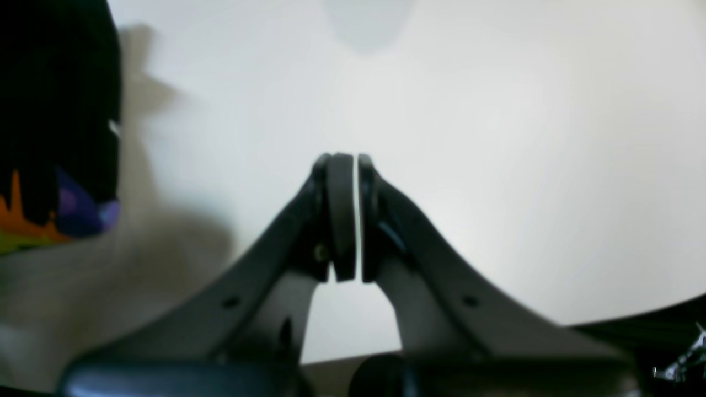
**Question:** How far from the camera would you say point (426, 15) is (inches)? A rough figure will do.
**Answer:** It's 11 inches away.

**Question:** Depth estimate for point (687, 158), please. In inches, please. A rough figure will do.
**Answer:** Its depth is about 12 inches.

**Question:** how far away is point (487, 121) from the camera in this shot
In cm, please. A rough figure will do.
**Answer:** Looks like 27 centimetres.

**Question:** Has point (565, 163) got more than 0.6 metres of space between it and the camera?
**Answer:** no

